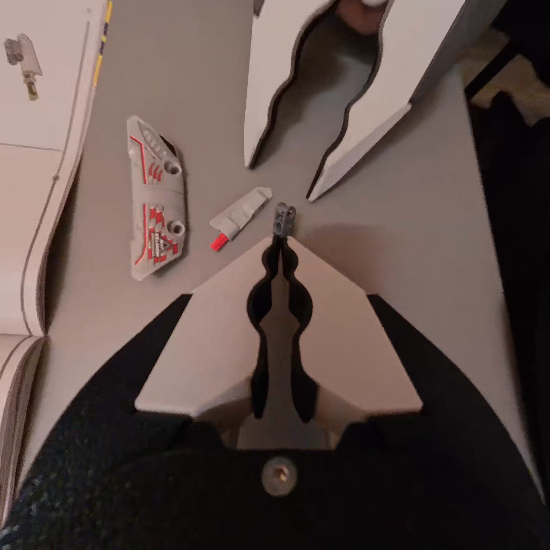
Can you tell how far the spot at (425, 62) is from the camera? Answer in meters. Approx. 0.122m
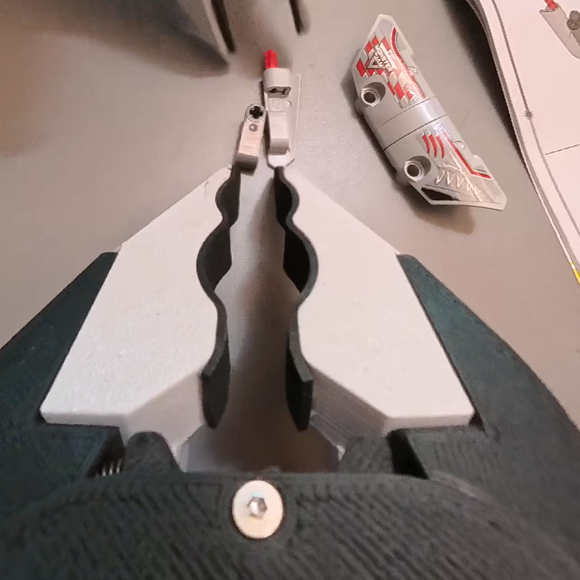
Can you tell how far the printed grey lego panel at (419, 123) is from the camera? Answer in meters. Approx. 0.150m
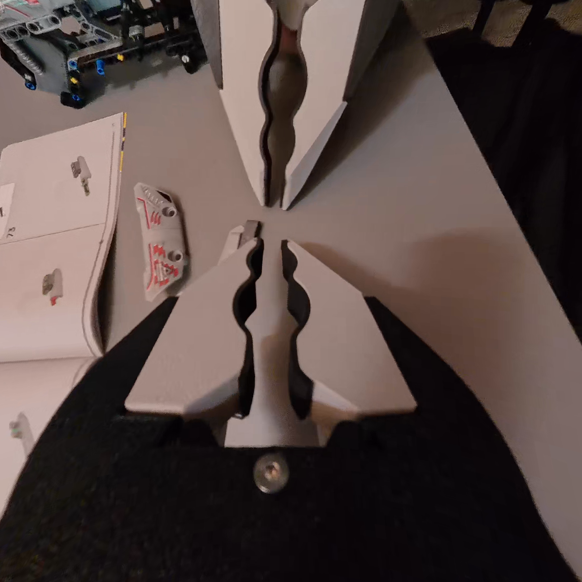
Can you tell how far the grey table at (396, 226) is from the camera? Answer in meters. Approx. 0.165m
